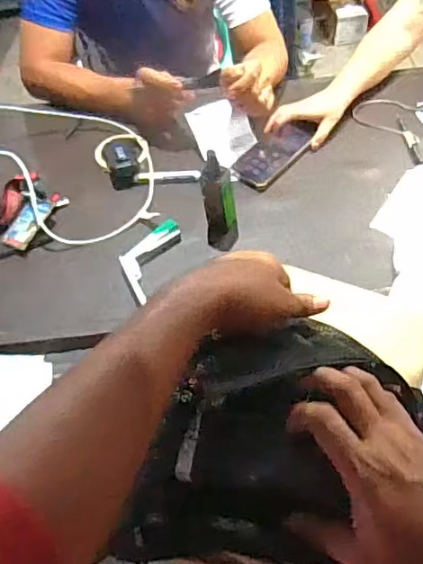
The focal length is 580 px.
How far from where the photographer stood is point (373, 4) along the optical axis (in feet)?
6.513

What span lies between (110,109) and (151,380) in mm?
791

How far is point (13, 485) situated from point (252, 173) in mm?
720

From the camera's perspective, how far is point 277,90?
104.1cm

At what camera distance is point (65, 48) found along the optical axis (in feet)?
3.613

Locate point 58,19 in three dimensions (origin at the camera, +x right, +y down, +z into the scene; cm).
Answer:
(-29.5, -51.0, 109.0)

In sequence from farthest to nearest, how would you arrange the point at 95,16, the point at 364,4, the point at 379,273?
the point at 364,4 > the point at 95,16 > the point at 379,273

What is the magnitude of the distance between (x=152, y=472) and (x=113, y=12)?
3.134ft

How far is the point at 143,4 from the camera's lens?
42.78 inches

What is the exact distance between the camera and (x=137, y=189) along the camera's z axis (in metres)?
0.969

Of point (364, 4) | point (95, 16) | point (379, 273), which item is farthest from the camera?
point (364, 4)

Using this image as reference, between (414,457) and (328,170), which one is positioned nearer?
(414,457)

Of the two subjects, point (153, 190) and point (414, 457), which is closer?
point (414, 457)

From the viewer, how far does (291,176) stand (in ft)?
3.141

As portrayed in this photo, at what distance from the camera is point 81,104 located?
1089 millimetres

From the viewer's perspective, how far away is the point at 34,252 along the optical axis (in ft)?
3.009

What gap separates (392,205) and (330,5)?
1481mm

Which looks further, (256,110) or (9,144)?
(9,144)

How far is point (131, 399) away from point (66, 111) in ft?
2.784

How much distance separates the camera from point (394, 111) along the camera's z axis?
1.007 meters

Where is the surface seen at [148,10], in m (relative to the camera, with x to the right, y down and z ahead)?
(-0.124, -0.538, 1.098)

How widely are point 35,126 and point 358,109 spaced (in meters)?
0.600

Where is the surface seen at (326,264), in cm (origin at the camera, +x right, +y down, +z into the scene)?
(17.2, -2.8, 85.1)
